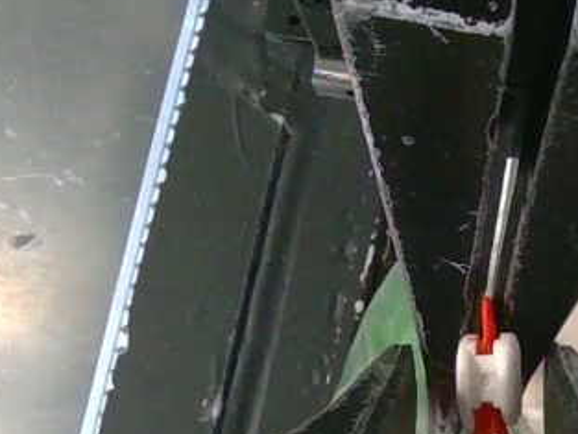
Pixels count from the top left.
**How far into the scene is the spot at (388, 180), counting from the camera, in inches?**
The spot at (388, 180) sits 4.7in from the camera.

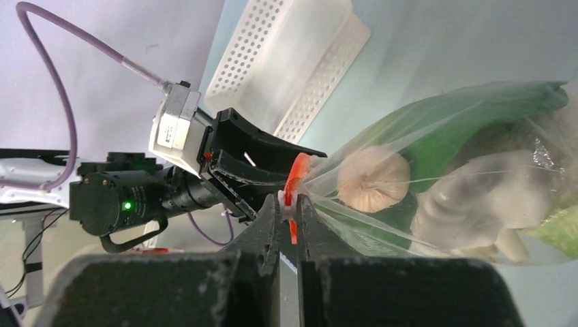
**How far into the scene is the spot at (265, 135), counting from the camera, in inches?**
The spot at (265, 135) sits 12.3in from the camera.

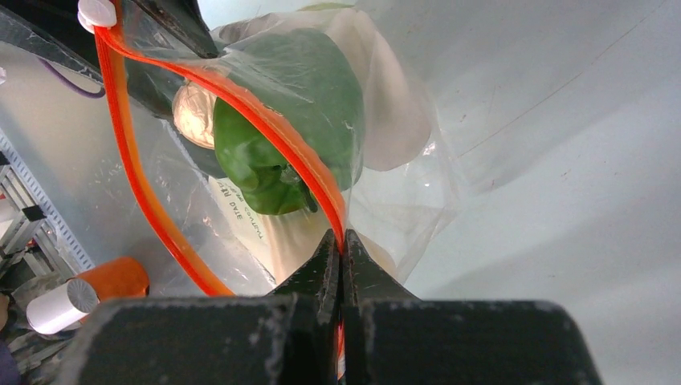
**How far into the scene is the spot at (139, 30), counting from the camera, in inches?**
The spot at (139, 30) sits 7.0in from the camera.

